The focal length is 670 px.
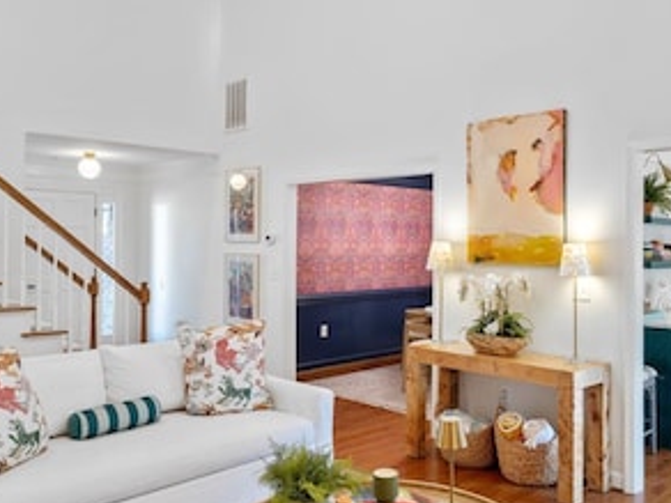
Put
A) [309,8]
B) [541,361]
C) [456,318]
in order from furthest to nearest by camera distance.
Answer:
[309,8] → [456,318] → [541,361]

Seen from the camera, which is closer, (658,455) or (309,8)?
(658,455)

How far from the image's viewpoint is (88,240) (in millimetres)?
7970

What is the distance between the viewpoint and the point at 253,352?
4.09m

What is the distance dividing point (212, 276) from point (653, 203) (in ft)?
14.5

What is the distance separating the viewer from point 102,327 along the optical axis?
7961 millimetres

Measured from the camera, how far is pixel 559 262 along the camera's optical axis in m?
4.34

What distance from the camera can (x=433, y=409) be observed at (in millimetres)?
4793

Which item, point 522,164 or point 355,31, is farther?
point 355,31

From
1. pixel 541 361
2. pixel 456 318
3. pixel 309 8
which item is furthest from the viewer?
pixel 309 8

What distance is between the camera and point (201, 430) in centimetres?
361

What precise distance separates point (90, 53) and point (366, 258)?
3.72 m

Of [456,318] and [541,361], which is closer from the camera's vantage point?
[541,361]

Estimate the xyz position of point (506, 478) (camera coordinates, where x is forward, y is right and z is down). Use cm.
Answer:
(424, 109, 144)

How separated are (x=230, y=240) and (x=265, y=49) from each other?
1.93m

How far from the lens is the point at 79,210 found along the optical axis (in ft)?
26.1

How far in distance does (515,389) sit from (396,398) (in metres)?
2.02

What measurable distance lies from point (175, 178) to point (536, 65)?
4.65 meters

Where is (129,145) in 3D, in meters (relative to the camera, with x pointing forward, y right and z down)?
(6.57, -1.93, -1.01)

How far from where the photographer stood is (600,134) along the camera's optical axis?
13.5 feet

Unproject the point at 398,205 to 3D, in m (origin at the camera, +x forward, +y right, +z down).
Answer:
(8.60, 0.83, -0.60)

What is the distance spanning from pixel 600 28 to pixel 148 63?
431 centimetres

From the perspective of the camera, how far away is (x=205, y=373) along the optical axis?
3.96 metres
